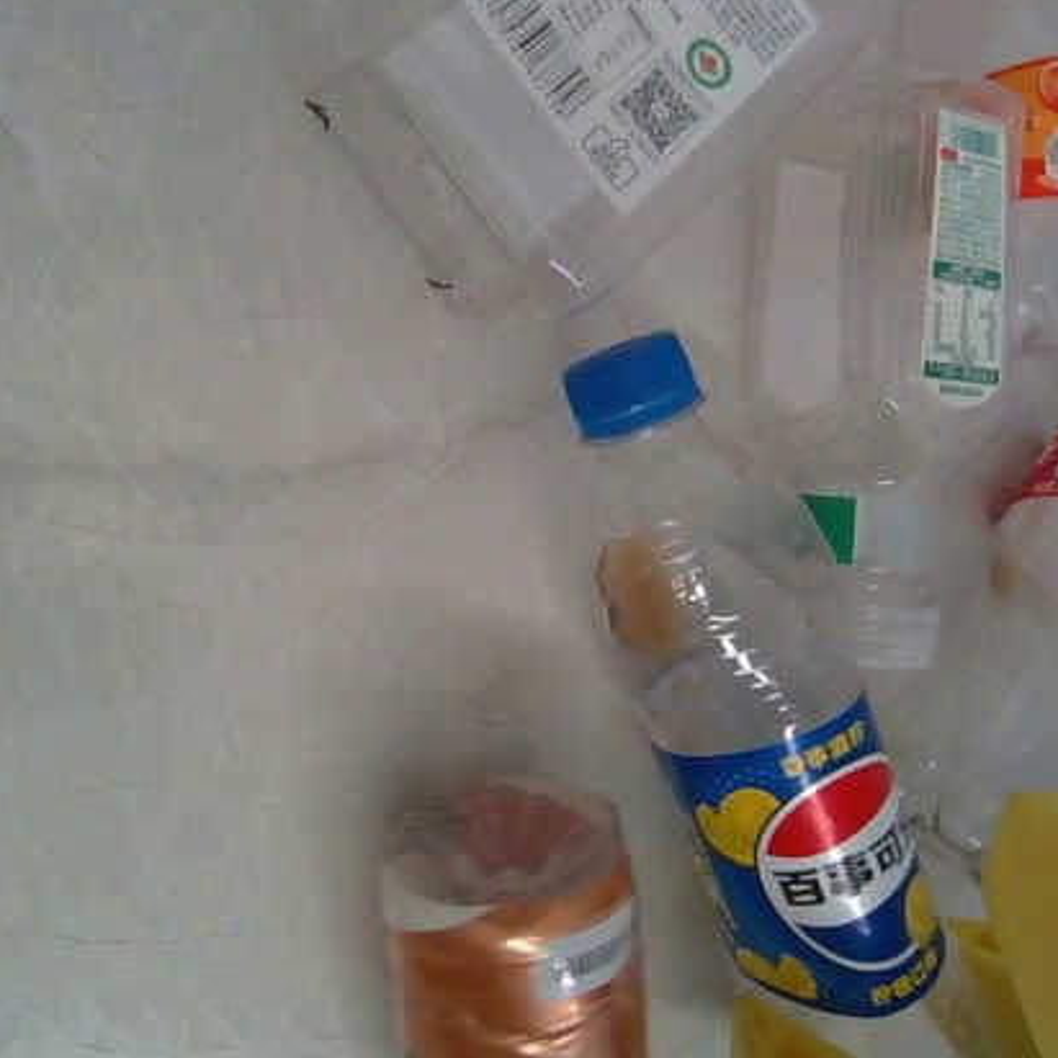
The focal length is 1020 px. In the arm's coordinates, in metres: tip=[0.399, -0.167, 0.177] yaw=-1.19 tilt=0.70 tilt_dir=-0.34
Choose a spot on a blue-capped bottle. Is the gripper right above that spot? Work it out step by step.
Blue-capped bottle: at (729, 624)
Spot straight below the gripper: (143, 658)
Error right in the picture ≈ 0.132 m
Error up in the picture ≈ 0.004 m
Picture right, in the arm's axes = (cos(yaw), sin(yaw)) = (cos(-1.19), sin(-1.19)) = (0.372, -0.928)
Picture up, in the arm's axes = (-sin(yaw), cos(yaw)) = (0.928, 0.372)
Move = error right · picture right + error up · picture up = 0.132 · (0.372, -0.928) + 0.004 · (0.928, 0.372) = (0.053, -0.121) m
Target = tip + move = (0.399, -0.167) + (0.053, -0.121) = (0.452, -0.288) m
Distance to move = √(0.053² + (-0.121)²) = 0.132 m
Lined up (within 0.02 m)? 0.132 ≥ 0.02, so no
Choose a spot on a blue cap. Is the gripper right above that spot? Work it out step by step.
Blue cap: at (637, 384)
Spot straight below the gripper: (143, 658)
Error right in the picture ≈ 0.102 m
Error up in the picture ≈ 0.061 m
Picture right, in the arm's axes = (cos(yaw), sin(yaw)) = (cos(-1.19), sin(-1.19)) = (0.372, -0.928)
Picture up, in the arm's axes = (-sin(yaw), cos(yaw)) = (0.928, 0.372)
Move = error right · picture right + error up · picture up = 0.102 · (0.372, -0.928) + 0.061 · (0.928, 0.372) = (0.095, -0.072) m
Target = tip + move = (0.399, -0.167) + (0.095, -0.072) = (0.494, -0.239) m
Distance to move = √(0.095² + (-0.072)²) = 0.119 m
Lined up (within 0.02 m)? 0.119 ≥ 0.02, so no
